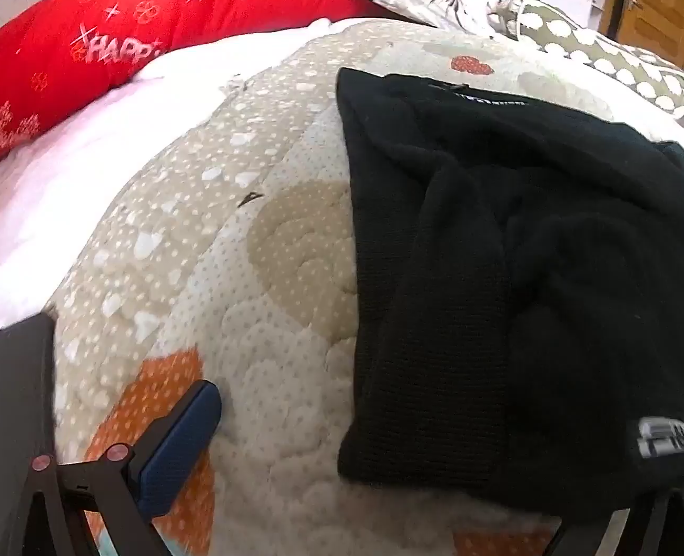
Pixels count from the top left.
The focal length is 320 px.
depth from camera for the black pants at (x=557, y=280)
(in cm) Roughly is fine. Its depth is about 9 cm.
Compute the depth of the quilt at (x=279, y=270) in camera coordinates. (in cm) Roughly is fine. About 13 cm.
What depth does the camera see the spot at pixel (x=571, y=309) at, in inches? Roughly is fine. 3 in from the camera.
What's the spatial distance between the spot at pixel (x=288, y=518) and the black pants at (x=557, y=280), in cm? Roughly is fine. approx 12 cm
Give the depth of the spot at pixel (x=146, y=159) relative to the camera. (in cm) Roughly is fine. It's 19 cm away.
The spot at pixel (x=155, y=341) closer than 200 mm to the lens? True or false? true
